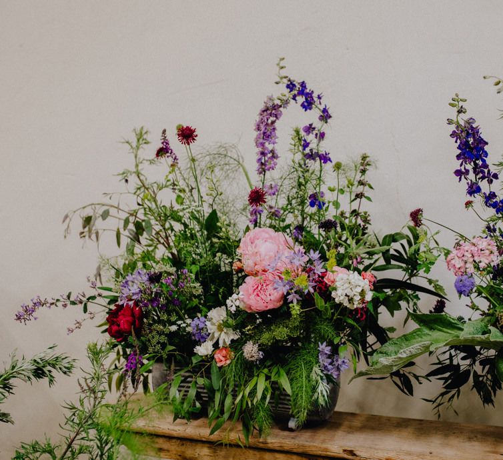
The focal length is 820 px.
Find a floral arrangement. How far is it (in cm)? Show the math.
Position in the image: (246, 271)
Opposite edges: (23, 307), (436, 247)
Apparent size = √((436 - 23)² + (307 - 247)²) = 417 px
Physical size ≈ 73.6 cm
Distance from the camera = focal length · physical size / apparent size = 820 · 73.6 / 417 = 144.7 cm
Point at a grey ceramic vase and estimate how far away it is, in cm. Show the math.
Position in the image: (277, 409)
Opposite edges: (152, 376), (332, 413)
Apparent size = √((332 - 152)² + (413 - 376)²) = 184 px
Physical size ≈ 31.7 cm
Distance from the camera = focal length · physical size / apparent size = 820 · 31.7 / 184 = 141.3 cm
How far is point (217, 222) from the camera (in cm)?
146.4
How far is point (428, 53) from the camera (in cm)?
167.4
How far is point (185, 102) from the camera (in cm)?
191.4
